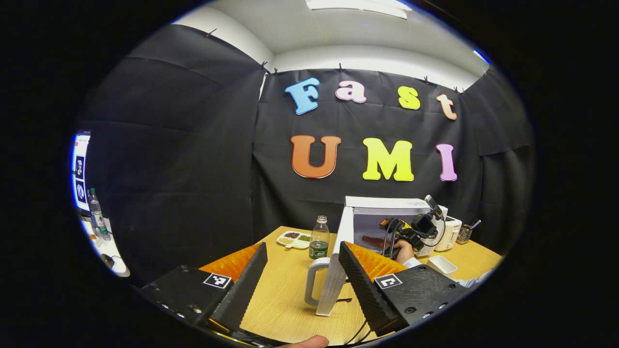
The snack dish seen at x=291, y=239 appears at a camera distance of 622mm.
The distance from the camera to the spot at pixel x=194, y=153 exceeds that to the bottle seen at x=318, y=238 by 151mm.
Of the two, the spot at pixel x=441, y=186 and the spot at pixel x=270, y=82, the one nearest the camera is the spot at pixel x=441, y=186.
